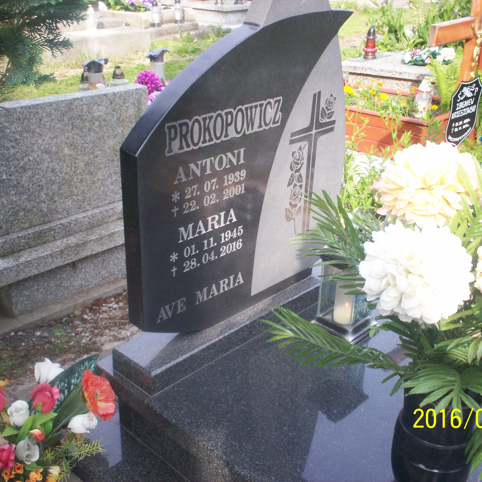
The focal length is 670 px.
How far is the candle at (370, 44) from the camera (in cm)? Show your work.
Edges: (373, 26), (368, 59)
True size ≈ 28.2 cm
Apparent size = sqrt((373 - 368)^2 + (59 - 26)^2) = 33 px
Depth = focal length * true size / apparent size = 670 * 28.2 / 33 = 572.5 cm
